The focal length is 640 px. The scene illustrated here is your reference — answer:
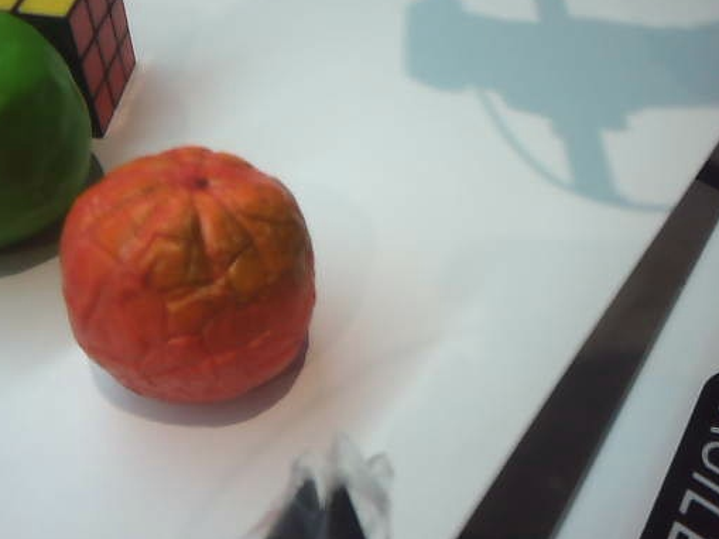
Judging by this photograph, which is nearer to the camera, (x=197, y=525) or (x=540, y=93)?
(x=197, y=525)

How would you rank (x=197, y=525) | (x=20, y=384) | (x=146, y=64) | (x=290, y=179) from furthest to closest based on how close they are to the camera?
(x=146, y=64) > (x=290, y=179) > (x=20, y=384) > (x=197, y=525)

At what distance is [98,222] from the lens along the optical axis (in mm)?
165

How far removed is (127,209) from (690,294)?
0.221 meters

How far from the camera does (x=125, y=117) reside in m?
0.286

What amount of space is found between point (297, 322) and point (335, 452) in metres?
0.048

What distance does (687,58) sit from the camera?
1.187 ft

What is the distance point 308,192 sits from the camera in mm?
269

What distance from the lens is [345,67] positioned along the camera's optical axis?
1.063ft

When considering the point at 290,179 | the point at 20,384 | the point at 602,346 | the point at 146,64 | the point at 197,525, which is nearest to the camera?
the point at 197,525

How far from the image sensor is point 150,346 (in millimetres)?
166

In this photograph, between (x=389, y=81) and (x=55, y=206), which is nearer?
(x=55, y=206)

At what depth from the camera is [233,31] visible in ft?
1.091

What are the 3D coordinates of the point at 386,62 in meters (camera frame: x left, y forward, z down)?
(-0.014, 0.330, -0.107)

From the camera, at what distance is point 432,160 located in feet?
0.947

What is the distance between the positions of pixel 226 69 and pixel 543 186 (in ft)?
0.530

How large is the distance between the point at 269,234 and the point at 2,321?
0.361ft

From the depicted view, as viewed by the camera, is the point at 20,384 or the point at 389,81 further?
the point at 389,81

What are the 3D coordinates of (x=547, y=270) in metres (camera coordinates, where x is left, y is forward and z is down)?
(-0.076, 0.256, 0.000)

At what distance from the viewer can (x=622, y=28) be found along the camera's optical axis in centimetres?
37.4

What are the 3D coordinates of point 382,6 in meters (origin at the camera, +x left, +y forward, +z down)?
(-0.013, 0.362, -0.150)

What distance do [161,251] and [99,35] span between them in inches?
5.75

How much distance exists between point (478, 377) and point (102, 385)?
0.124 m
